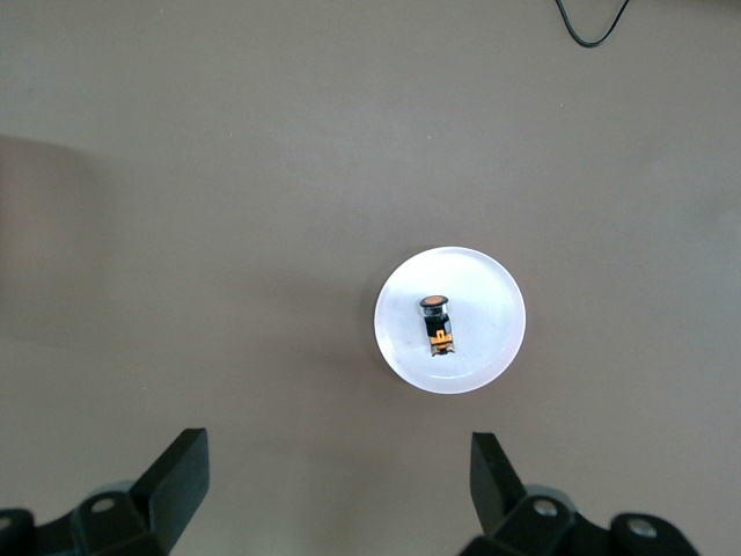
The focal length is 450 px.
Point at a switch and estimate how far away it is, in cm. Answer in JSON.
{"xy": [438, 324], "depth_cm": 53.3}
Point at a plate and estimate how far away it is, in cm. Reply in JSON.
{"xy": [493, 302], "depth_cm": 55.9}
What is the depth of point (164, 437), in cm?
60.5
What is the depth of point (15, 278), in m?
0.581
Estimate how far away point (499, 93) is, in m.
0.529
